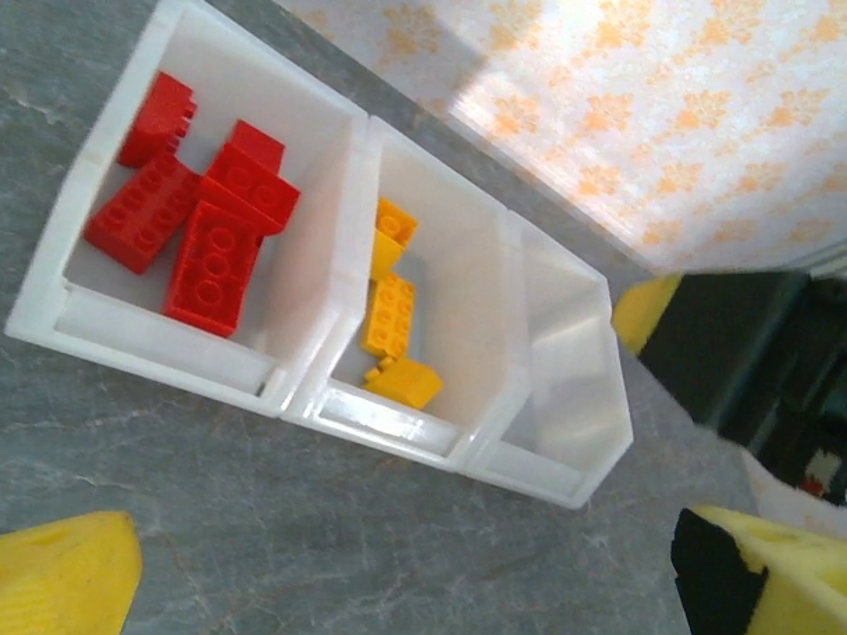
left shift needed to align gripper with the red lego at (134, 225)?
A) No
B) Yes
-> B) Yes
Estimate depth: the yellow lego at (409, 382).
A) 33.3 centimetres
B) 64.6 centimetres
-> A) 33.3 centimetres
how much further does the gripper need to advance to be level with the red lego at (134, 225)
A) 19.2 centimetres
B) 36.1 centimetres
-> A) 19.2 centimetres
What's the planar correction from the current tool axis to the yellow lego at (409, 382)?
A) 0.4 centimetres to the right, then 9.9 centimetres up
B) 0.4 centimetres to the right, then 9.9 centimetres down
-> B) 0.4 centimetres to the right, then 9.9 centimetres down
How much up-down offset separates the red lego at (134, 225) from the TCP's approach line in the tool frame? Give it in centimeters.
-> 0.4 centimetres up.
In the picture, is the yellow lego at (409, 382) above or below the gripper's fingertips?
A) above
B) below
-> A) above
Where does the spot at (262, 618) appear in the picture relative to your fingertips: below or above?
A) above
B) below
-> B) below
